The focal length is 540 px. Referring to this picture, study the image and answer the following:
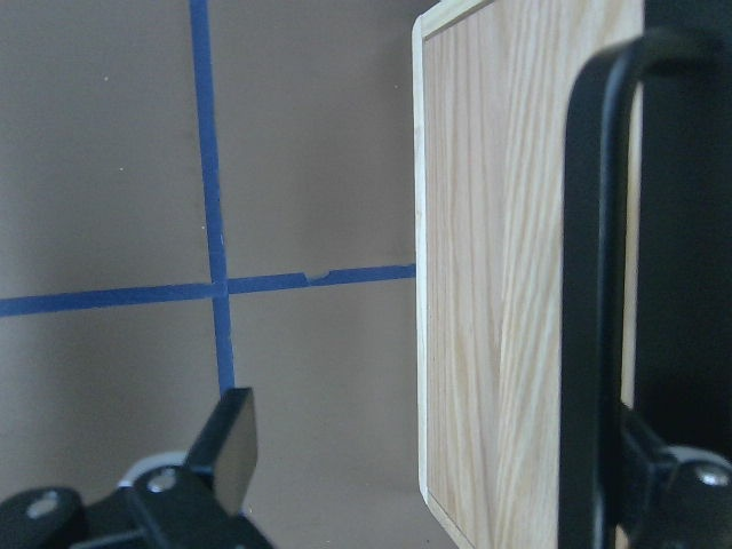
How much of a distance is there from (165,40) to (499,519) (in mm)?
323

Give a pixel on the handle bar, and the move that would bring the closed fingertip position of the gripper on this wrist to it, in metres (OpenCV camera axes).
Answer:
(589, 286), offset (0.036, -0.036, -0.041)

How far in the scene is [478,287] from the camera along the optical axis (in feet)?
0.971

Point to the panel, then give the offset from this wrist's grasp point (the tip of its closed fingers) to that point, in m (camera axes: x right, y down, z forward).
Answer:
[491,286], offset (0.050, -0.031, 0.123)

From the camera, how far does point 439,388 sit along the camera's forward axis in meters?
0.353

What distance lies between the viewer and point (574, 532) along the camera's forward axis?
0.412 feet

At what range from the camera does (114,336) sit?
31.5 cm

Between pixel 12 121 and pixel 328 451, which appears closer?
pixel 12 121

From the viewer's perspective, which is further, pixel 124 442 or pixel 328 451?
pixel 328 451

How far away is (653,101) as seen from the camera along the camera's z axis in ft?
0.457

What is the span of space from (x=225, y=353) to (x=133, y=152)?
5.18 inches

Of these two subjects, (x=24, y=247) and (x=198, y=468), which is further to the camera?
(x=24, y=247)

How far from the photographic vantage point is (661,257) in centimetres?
14.0

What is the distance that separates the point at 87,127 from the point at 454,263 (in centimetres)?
22.0

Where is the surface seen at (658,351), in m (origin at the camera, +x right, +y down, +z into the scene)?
(0.075, 0.021, 0.143)

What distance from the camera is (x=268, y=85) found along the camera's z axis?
320mm

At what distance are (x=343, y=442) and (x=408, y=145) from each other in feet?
0.685

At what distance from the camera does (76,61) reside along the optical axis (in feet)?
0.937

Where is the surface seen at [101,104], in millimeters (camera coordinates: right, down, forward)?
(-150, -92, 293)
